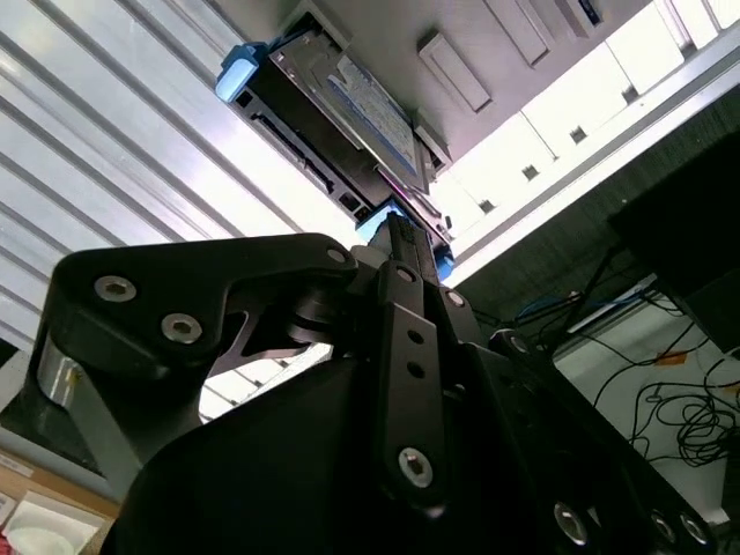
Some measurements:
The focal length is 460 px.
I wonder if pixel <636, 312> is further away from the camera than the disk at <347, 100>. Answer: Yes.
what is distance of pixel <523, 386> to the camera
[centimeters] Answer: 9.6 cm.
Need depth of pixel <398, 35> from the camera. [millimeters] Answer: 279 mm.
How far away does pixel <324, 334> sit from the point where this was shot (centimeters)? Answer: 11.9 cm.
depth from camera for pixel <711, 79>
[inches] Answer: 11.7 in.
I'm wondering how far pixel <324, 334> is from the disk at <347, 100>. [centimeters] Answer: 12.0 cm.
